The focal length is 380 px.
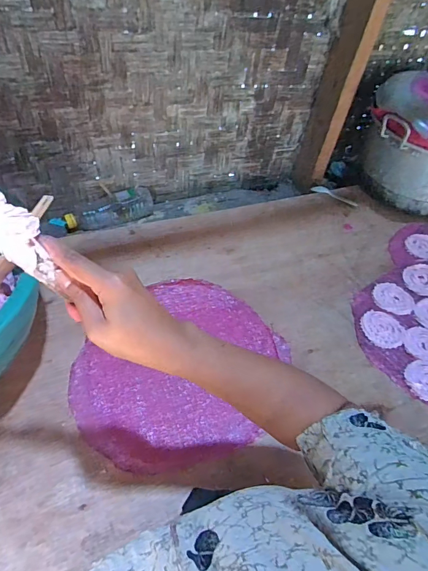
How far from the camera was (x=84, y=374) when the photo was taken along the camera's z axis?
2.096 ft

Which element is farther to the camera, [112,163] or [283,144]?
[283,144]

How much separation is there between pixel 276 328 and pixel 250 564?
499 millimetres

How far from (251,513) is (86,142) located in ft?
2.784

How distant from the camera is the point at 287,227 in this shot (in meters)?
0.924

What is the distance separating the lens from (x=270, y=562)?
0.863 feet

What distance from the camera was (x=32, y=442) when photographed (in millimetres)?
571

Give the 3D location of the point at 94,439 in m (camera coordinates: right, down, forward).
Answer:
(-0.179, 0.232, 0.577)

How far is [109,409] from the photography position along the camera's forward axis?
23.90 inches

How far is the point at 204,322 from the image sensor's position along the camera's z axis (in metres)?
0.735

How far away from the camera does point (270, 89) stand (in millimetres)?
945

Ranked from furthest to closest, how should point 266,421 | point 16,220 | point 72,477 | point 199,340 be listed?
point 72,477 → point 266,421 → point 199,340 → point 16,220

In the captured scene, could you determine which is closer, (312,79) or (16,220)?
(16,220)

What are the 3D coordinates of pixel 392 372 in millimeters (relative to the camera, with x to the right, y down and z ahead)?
(322, 158, 692)

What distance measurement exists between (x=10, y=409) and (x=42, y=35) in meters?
0.669

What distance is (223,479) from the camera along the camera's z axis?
556 mm

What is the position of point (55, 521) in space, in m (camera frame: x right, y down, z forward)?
(-0.210, 0.313, 0.509)

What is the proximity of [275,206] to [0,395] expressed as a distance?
2.422 feet

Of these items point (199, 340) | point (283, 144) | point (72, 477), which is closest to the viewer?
point (199, 340)

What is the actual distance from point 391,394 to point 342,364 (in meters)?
0.093

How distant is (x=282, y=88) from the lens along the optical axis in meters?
0.958

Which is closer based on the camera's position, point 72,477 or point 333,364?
point 72,477

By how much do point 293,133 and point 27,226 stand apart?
934 mm
